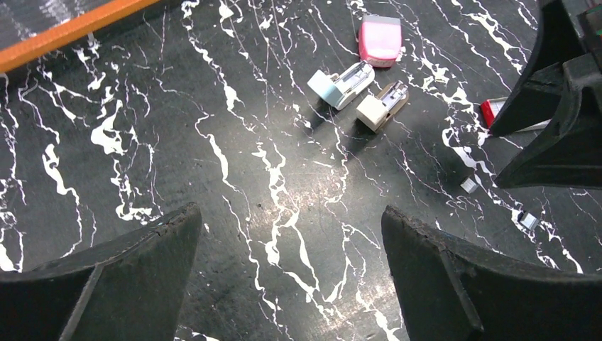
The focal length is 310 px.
[request] How far is the spot at pixel (262,185) from me, looking through this camera?
[reply] 11.5 in from the camera.
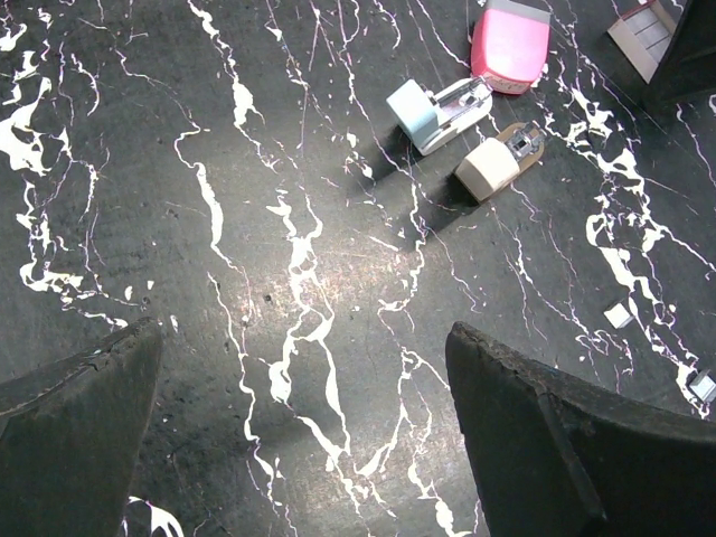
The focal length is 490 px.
[request] How far is the spot at pixel (27,185) from me, looking through this camera?
[reply] 9.5 in from the camera.
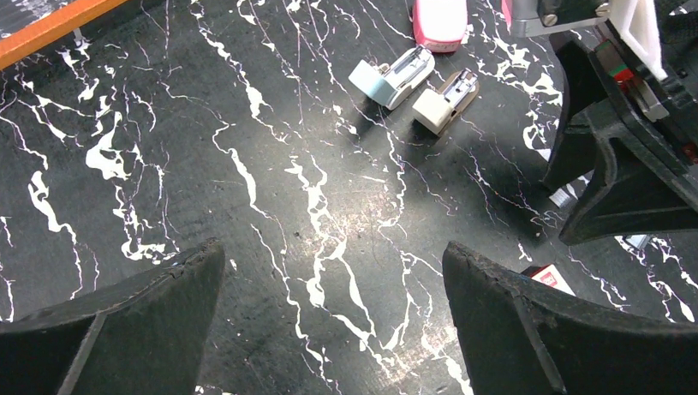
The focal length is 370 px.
[request] How far is the spot at pixel (170,248) from me, looking through this camera?
[reply] 10.6 in from the camera.
